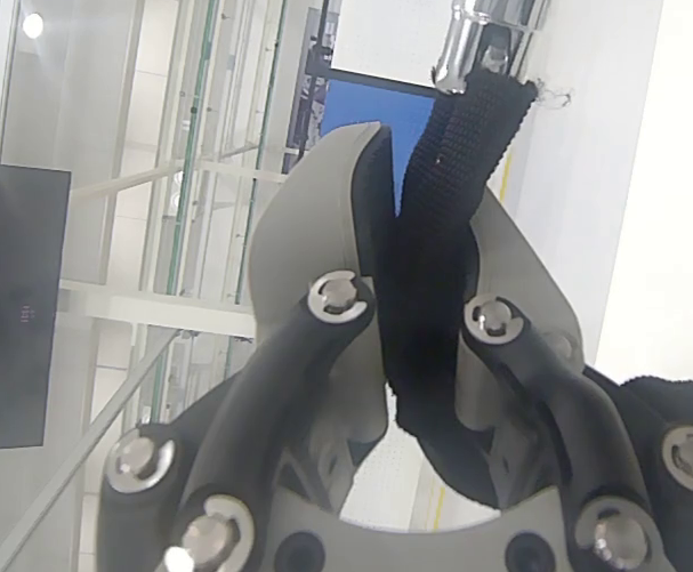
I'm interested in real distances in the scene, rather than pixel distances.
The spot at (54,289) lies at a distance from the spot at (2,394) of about 0.72 m.
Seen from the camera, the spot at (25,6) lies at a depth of 4.24 m.
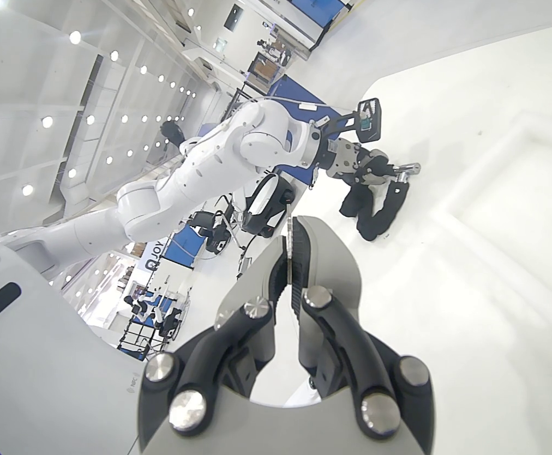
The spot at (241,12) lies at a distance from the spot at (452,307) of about 7.87 m.
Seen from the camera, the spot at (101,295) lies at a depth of 5.07 m.
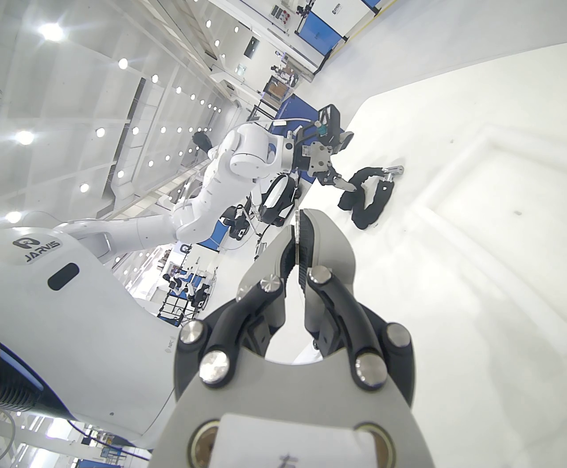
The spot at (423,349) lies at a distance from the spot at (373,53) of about 3.55 m.
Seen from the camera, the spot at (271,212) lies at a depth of 1.90 m.
